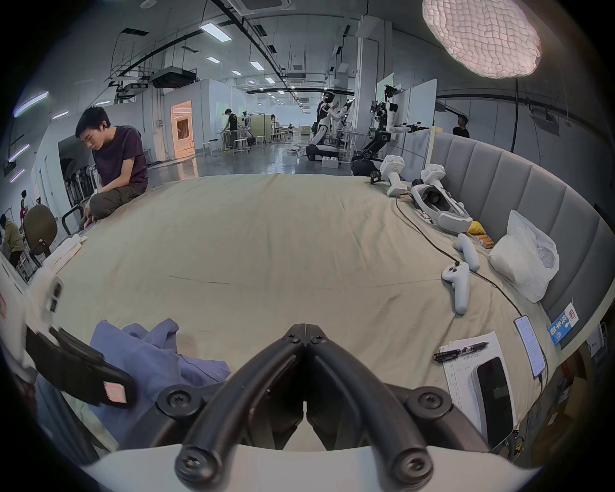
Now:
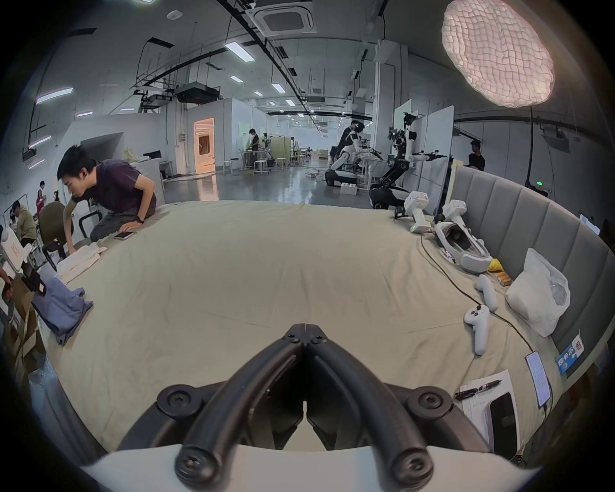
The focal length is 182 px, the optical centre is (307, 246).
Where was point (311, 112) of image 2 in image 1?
[292, 89]
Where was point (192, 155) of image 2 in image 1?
[170, 140]
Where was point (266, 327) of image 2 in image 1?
[228, 284]
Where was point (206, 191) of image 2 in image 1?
[186, 174]
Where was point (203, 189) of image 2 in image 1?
[183, 172]
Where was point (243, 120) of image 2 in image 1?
[221, 101]
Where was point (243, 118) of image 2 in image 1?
[221, 98]
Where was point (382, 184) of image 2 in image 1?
[363, 156]
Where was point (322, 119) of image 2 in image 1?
[303, 95]
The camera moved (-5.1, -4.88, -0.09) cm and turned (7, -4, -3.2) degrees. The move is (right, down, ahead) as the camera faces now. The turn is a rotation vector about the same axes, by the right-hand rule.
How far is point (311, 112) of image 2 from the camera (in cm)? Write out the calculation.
In image 1: (292, 89)
Lens distortion: too large to triangulate
Depth ~ 555.5 cm
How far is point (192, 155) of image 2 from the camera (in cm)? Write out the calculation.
In image 1: (170, 140)
Lens distortion: too large to triangulate
Depth ~ 566.8 cm
